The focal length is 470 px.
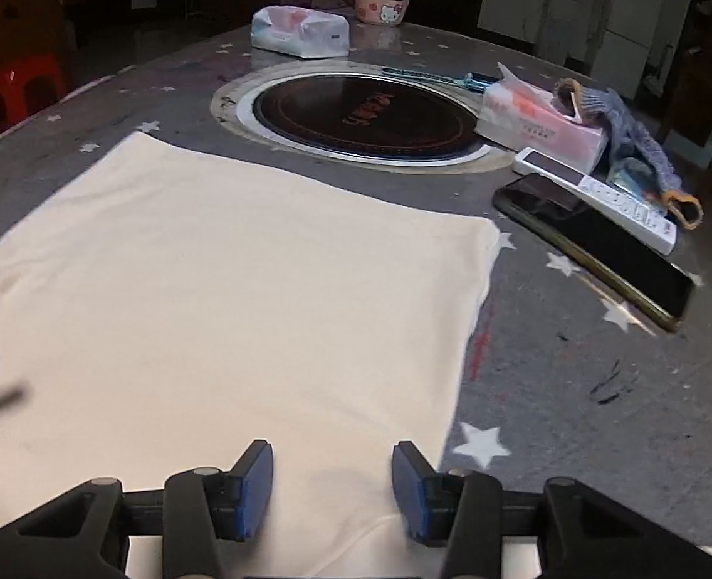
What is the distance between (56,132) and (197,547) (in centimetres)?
45.1

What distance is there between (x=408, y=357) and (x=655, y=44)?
472.5cm

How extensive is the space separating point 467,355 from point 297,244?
4.26 inches

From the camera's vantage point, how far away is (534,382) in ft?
0.690

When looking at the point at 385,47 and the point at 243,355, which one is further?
the point at 385,47

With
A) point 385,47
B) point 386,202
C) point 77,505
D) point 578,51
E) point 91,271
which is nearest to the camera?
point 77,505

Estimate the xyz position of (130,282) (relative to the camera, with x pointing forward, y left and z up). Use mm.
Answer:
(220, 116, 6)

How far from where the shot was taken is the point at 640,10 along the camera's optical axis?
9.749ft

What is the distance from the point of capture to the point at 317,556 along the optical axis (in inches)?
5.35

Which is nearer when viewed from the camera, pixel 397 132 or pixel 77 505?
pixel 77 505

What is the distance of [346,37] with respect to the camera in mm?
575

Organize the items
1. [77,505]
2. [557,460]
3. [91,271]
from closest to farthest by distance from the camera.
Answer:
[77,505] < [557,460] < [91,271]

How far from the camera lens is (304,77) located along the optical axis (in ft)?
1.672

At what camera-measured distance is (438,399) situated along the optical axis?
19.0 centimetres

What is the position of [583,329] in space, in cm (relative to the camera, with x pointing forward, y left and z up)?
(24.3, -13.0, -2.0)

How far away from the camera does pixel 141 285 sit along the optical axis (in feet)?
0.718

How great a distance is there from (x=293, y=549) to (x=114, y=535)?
0.090m

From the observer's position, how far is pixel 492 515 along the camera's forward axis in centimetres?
7.4

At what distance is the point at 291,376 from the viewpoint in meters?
0.189

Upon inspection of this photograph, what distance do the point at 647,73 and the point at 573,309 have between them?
15.273 feet

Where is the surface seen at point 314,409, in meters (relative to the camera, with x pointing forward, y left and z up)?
(0.178, 0.016, -0.047)

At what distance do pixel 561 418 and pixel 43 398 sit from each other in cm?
23.3

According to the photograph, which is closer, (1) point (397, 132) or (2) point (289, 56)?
(1) point (397, 132)
